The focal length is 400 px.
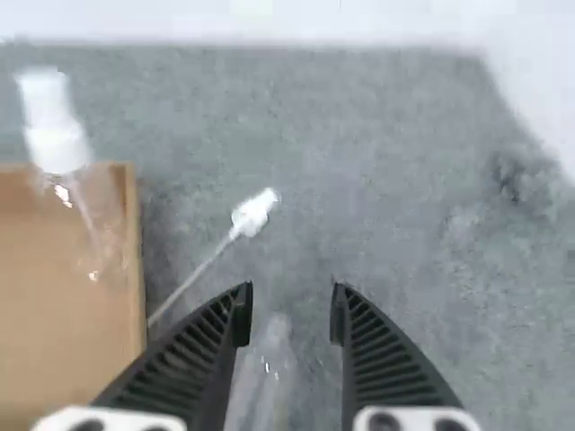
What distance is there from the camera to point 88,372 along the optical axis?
243 mm

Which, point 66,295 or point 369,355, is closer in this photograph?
point 369,355

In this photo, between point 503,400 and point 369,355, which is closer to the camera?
point 369,355

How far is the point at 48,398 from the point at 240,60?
0.351 meters

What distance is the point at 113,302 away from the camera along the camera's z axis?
0.880ft

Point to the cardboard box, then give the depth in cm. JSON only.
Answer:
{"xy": [54, 314], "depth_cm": 25.8}

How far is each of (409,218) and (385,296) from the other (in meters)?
0.078

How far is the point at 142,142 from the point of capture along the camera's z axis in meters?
0.355

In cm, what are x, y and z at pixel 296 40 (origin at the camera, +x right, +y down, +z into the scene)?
(0.1, -20.3, 46.9)

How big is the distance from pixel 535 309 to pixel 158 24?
43.4 cm

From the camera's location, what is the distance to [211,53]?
43.6 centimetres

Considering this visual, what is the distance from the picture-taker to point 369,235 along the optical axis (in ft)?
1.070

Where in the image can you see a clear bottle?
(267, 354)

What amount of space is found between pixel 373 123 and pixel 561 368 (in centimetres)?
26.0

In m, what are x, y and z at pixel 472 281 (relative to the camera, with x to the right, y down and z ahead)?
(0.139, 0.051, 0.320)

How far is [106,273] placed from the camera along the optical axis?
277mm

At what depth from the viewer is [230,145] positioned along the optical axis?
0.362 meters

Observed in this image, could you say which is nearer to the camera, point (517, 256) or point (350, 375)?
point (350, 375)

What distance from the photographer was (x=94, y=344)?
9.92 inches
